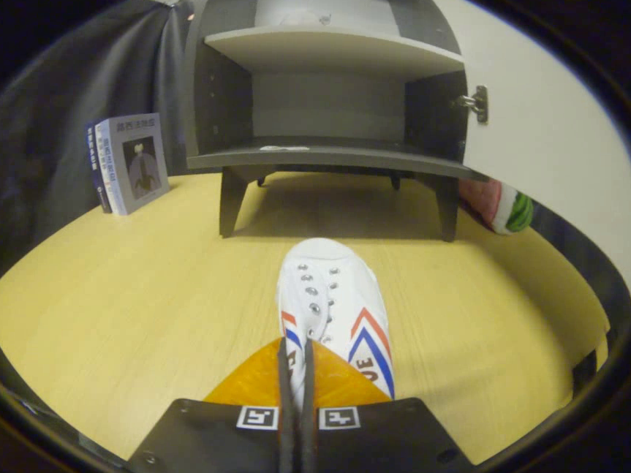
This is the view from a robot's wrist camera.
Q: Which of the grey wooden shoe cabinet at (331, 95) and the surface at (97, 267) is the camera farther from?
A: Of the grey wooden shoe cabinet at (331, 95) and the surface at (97, 267), the more distant from the viewpoint is the grey wooden shoe cabinet at (331, 95).
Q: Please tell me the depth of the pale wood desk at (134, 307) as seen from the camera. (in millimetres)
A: The pale wood desk at (134, 307) appears at a camera distance of 192 mm.
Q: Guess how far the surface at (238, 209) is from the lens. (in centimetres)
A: Measured from the camera, the surface at (238, 209) is 31.7 cm away.
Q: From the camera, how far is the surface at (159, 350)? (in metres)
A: Looking through the camera, the surface at (159, 350) is about 0.153 m away.
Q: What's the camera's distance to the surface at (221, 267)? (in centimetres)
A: The distance between the lens and the surface at (221, 267) is 25.9 cm.
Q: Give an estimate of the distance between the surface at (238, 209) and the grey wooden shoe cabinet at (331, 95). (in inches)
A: The surface at (238, 209) and the grey wooden shoe cabinet at (331, 95) are 13.7 in apart.
